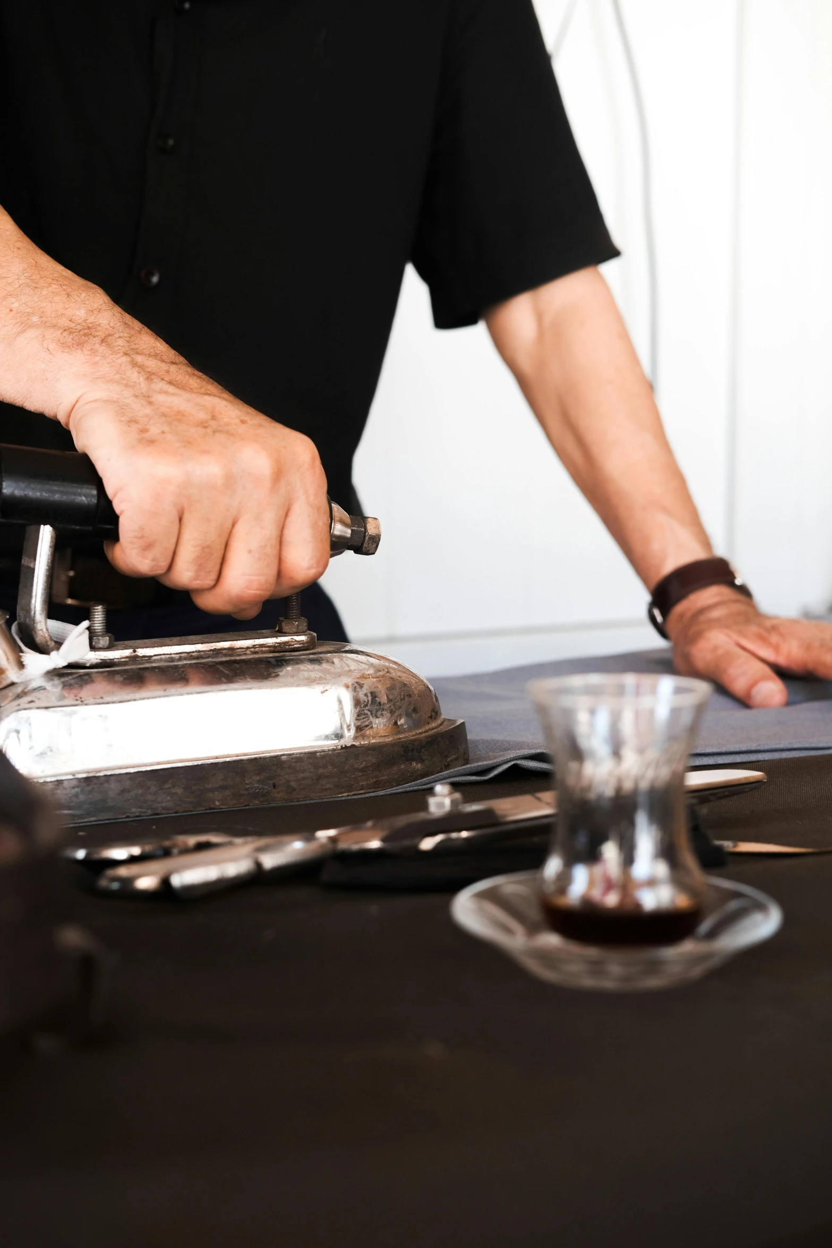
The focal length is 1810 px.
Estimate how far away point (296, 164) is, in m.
1.235
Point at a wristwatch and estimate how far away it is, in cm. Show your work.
Location: (690, 586)
Edges: (648, 609), (731, 567)
Size in the image = sqrt((731 - 648)**2 + (609 - 567)**2) = 93 px
Physical size ~ 6.3 cm
Distance = focal length * physical size / size in the image = 1810 * 6.3 / 93 = 122.6 cm
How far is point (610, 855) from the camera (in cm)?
60.2
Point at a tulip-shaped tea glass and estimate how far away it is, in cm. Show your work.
Location: (622, 808)
Edges: (616, 675), (624, 942)
Size in the image = sqrt((624 - 616)**2 + (942 - 675)**2) = 267 px
Physical size ~ 8.9 cm
Distance = focal length * physical size / size in the image = 1810 * 8.9 / 267 = 60.3 cm
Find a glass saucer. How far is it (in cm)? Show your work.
Location: (612, 964)
Edges: (455, 921), (768, 939)
Size in the image = sqrt((768 - 455)**2 + (939 - 921)**2) = 314 px
Physical size ~ 10.1 cm
Distance = focal length * physical size / size in the image = 1810 * 10.1 / 314 = 58.2 cm
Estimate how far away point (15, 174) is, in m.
1.161
